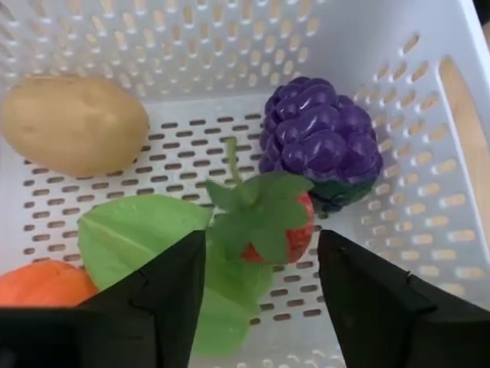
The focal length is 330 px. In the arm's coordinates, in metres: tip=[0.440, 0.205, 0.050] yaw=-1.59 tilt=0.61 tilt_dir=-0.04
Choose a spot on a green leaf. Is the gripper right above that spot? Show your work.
Green leaf: at (139, 237)
Where the gripper would land: (263, 245)
Gap right in the picture: about -0.045 m
Gap up in the picture: about 0.003 m
Picture right, in the arm's axes = (cos(yaw), sin(yaw)) = (cos(-1.59), sin(-1.59)) = (-0.019, -1.000)
Picture up, in the arm's axes = (-sin(yaw), cos(yaw)) = (1.000, -0.019)
Move = gap right * picture right + gap up * picture up = -0.045 * (-0.019, -1.000) + 0.003 * (1.000, -0.019) = (0.004, 0.045) m
Target = tip + move = (0.440, 0.205) + (0.004, 0.045) = (0.444, 0.250) m
Length of the move = sqrt(0.004^2 + 0.045^2) = 0.045 m
Lined up (within 0.02 m)? 0.045 >= 0.02, so no
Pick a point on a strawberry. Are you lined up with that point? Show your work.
Strawberry: at (277, 222)
Where the gripper would land: (263, 245)
Gap right in the picture: about 0.005 m
Gap up in the picture: about 0.007 m
Picture right, in the arm's axes = (cos(yaw), sin(yaw)) = (cos(-1.59), sin(-1.59)) = (-0.019, -1.000)
Picture up, in the arm's axes = (-sin(yaw), cos(yaw)) = (1.000, -0.019)
Move = gap right * picture right + gap up * picture up = 0.005 * (-0.019, -1.000) + 0.007 * (1.000, -0.019) = (0.007, -0.005) m
Target = tip + move = (0.440, 0.205) + (0.007, -0.005) = (0.447, 0.200) m
Length of the move = sqrt(0.007^2 + (-0.005)^2) = 0.009 m
Lined up (within 0.02 m)? 0.009 < 0.02, so yes
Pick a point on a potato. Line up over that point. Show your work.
Potato: at (76, 125)
Where the gripper would land: (263, 245)
Gap right in the picture: about -0.073 m
Gap up in the picture: about 0.048 m
Picture right, in the arm's axes = (cos(yaw), sin(yaw)) = (cos(-1.59), sin(-1.59)) = (-0.019, -1.000)
Picture up, in the arm's axes = (-sin(yaw), cos(yaw)) = (1.000, -0.019)
Move = gap right * picture right + gap up * picture up = -0.073 * (-0.019, -1.000) + 0.048 * (1.000, -0.019) = (0.049, 0.072) m
Target = tip + move = (0.440, 0.205) + (0.049, 0.072) = (0.489, 0.277) m
Length of the move = sqrt(0.049^2 + 0.072^2) = 0.087 m
Lined up before moving (within 0.02 m)? 0.087 >= 0.02, so no
